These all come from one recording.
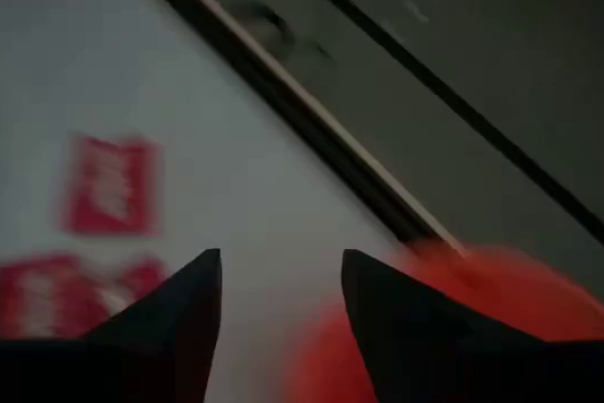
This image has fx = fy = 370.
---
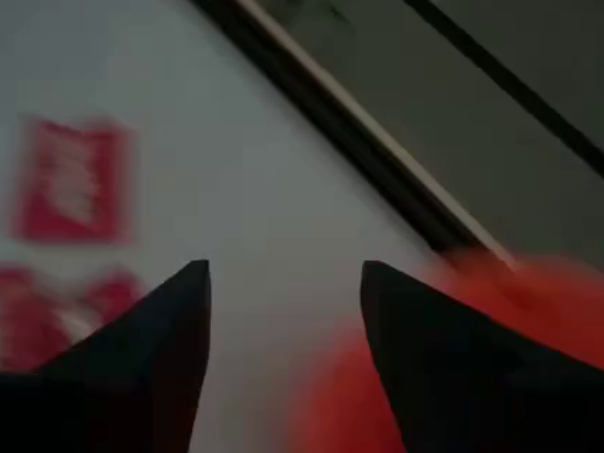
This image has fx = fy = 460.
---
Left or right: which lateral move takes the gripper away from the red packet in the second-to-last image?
Right.
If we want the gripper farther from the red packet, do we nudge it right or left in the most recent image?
Right.
